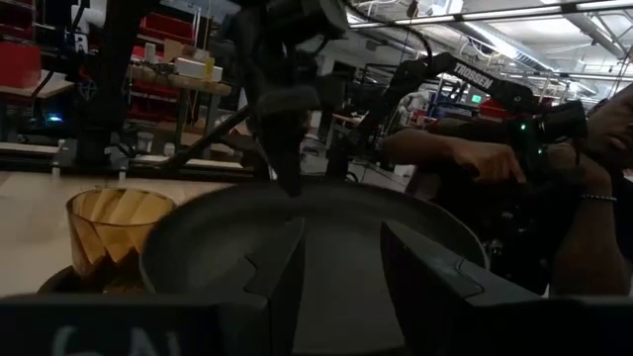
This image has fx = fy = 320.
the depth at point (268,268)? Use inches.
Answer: Approx. 2.7 in.
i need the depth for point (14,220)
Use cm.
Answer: Approx. 44.1 cm.
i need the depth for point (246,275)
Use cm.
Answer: Approx. 6.7 cm.
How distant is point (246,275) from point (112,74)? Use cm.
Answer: Approx. 64.5 cm.
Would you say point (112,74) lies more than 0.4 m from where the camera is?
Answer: Yes.
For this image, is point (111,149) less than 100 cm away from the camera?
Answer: Yes.
